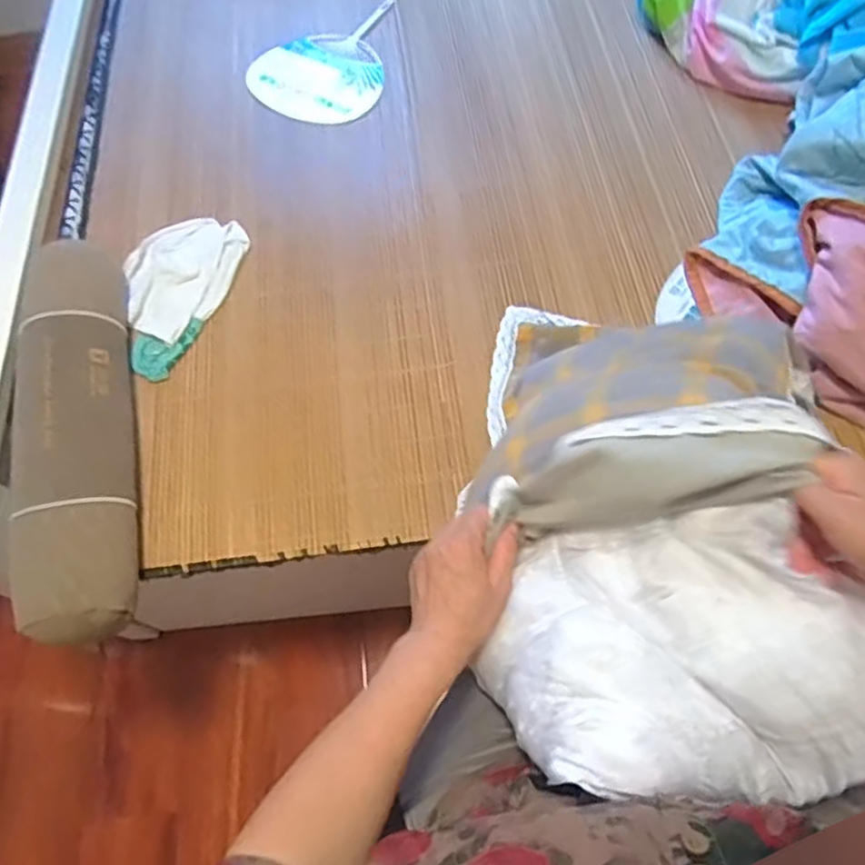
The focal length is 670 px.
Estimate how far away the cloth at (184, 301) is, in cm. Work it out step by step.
Endpoints: (239, 223), (132, 370)
Real size ≈ 24.2 cm
Size in the image = sqrt((239 - 132)^2 + (370 - 223)^2) = 182 px
Distance = focal length * real size / size in the image = 670 * 24.2 / 182 = 89.1 cm
